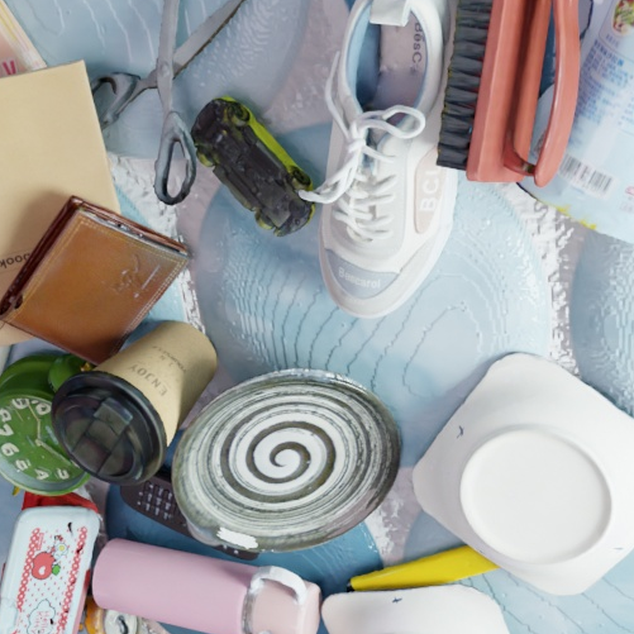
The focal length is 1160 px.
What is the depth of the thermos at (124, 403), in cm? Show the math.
Opposite edges: (65, 452), (217, 357)
Physical span across the line of sight ≈ 13.4 cm
Apparent span = sqrt((217 - 65)^2 + (452 - 357)^2) = 179 px
Depth = focal length * physical span / apparent span = 1160 * 13.4 / 179 = 86.8 cm
